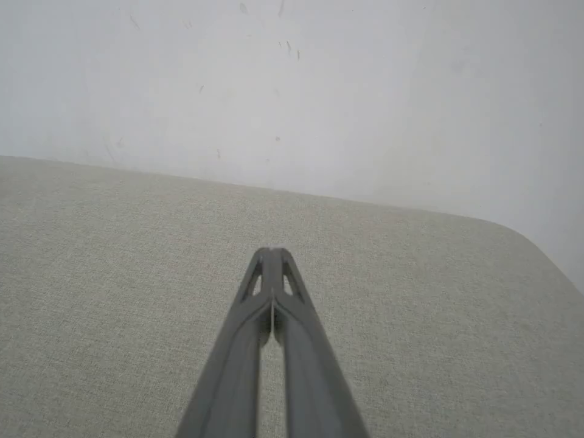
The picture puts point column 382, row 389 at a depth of 236 millimetres.
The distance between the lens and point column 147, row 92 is 580 millimetres.
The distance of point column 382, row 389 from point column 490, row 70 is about 530 millimetres.
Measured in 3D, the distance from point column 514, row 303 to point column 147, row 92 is 681 millimetres.
